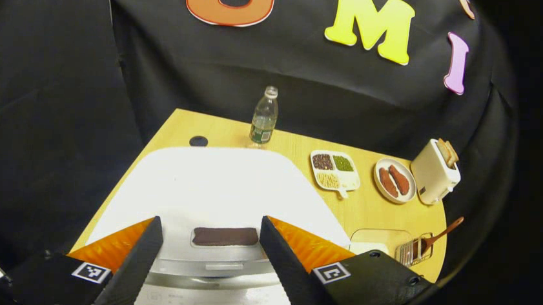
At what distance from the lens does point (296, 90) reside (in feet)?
1.976

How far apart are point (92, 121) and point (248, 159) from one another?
1.834 ft

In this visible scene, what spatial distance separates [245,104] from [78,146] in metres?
0.572

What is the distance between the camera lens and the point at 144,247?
0.093m

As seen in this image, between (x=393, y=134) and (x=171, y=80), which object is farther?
(x=393, y=134)

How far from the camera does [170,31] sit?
1.431ft

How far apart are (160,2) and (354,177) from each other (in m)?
0.774

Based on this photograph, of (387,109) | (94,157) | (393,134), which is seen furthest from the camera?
(393,134)

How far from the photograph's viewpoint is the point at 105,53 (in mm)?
398

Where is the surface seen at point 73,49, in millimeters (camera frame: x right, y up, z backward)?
(-507, 314, -284)

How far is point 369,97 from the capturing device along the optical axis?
61.9 cm

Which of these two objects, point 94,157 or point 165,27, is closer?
point 165,27

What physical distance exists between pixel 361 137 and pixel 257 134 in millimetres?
453

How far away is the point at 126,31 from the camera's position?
0.405 meters

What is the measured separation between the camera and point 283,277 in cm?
9.9

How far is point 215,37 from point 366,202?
2.114ft

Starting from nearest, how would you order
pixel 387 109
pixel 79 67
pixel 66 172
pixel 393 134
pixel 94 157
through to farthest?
pixel 79 67 < pixel 66 172 < pixel 94 157 < pixel 387 109 < pixel 393 134

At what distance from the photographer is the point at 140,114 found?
0.629 metres

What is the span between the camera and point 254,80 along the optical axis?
572 millimetres

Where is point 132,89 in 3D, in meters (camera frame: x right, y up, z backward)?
(-0.464, 0.246, -0.553)

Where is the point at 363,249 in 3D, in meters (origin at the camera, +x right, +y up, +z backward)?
(0.212, -0.232, -0.364)

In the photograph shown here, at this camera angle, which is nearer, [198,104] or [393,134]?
[198,104]

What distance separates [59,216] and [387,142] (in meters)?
1.300
